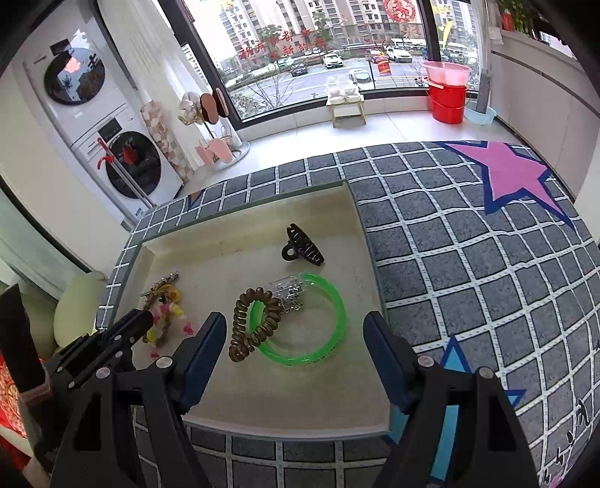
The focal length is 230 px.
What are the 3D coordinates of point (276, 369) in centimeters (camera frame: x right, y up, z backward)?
(-1.3, -8.5, -16.0)

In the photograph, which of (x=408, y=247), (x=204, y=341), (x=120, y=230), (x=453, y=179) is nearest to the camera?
(x=204, y=341)

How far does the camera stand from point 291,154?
4.690ft

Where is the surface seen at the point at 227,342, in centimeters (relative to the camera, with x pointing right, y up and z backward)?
(-5.8, -7.5, -18.4)

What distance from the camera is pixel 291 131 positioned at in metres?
1.67

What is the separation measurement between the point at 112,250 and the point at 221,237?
3.026 ft

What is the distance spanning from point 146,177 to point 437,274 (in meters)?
1.71

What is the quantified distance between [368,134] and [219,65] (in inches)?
50.83

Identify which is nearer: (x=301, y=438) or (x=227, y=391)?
(x=301, y=438)

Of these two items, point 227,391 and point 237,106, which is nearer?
point 227,391

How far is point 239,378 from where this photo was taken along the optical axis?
0.534 ft

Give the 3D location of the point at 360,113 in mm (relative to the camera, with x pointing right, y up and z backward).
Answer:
(491, 1046, -1402)

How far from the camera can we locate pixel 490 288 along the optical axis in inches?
5.44

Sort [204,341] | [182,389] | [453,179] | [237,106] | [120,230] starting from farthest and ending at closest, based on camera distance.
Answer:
1. [237,106]
2. [120,230]
3. [453,179]
4. [204,341]
5. [182,389]

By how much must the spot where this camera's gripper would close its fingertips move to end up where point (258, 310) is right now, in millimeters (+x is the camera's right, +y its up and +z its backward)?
(-29, -7, -50)

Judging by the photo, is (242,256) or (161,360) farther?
(242,256)

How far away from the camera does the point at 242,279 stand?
22.0cm

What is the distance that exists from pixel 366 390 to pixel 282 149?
162.7 cm

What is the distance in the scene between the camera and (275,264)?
21.8 centimetres

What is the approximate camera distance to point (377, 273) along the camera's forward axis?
14.7 centimetres

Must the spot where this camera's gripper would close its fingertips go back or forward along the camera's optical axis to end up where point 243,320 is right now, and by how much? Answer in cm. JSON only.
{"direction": "forward", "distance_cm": 4.1}

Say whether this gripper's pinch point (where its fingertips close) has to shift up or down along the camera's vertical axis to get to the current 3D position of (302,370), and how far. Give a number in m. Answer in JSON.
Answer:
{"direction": "down", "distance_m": 0.047}

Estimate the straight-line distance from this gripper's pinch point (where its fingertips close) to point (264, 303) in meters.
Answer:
0.05

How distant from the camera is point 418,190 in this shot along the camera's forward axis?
0.22 meters

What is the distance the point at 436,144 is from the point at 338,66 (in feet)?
5.43

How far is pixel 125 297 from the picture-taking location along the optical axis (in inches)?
9.34

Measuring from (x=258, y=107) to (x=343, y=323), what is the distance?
1982 millimetres
